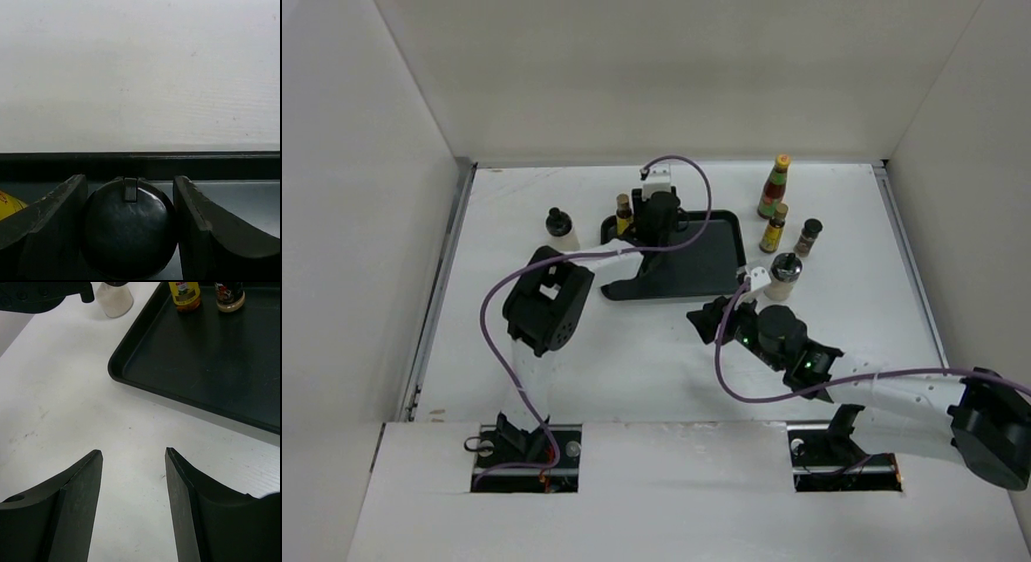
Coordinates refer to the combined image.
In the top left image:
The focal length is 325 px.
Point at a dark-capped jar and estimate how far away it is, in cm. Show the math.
Location: (129, 230)
Opposite edges: (81, 229), (177, 229)
Span in pixels = 177 − 81 = 96 px
Real span ≈ 3.7 cm
Depth = focal length × real span ÷ span in pixels = 325 × 3.7 ÷ 96 = 12.5 cm
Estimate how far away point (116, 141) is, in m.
0.255
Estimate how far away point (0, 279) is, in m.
0.065
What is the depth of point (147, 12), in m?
0.302
